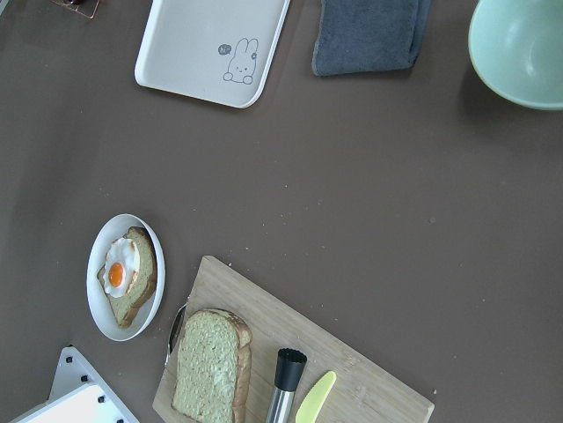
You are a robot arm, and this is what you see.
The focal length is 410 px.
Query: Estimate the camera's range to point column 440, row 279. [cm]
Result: Close to 38.5 centimetres.
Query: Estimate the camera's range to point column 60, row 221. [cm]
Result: Close to 84.4 centimetres.
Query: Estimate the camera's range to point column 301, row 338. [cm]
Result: Close to 44.8 centimetres.
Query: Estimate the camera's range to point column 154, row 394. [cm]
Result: Close to 60.6 centimetres.
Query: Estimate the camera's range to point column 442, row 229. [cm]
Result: Close to 38.9 centimetres.
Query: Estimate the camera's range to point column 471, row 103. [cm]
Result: Close to 38.5 centimetres.
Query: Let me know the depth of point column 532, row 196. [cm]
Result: The depth is 34.7 centimetres.
